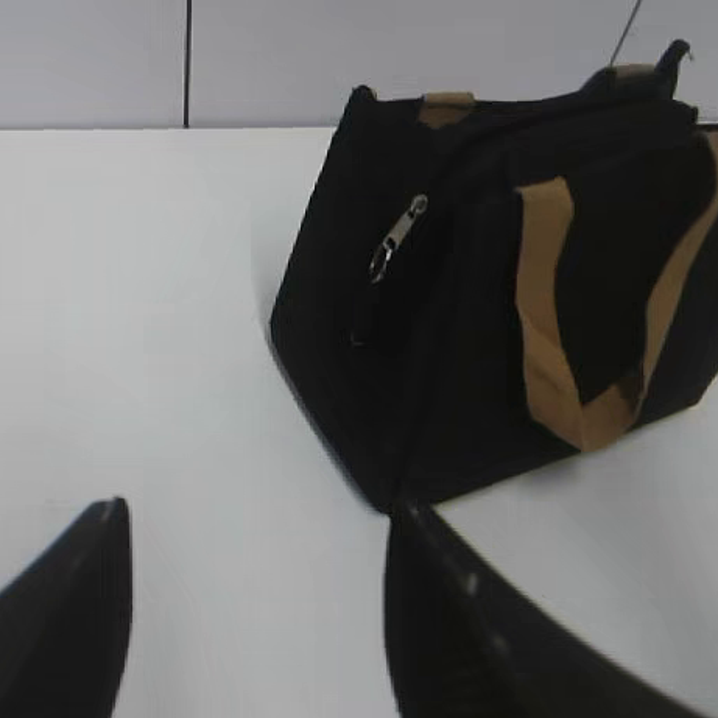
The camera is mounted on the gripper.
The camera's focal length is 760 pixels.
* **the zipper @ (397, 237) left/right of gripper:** Right.
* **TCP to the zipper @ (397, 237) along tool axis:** 0.229 m.
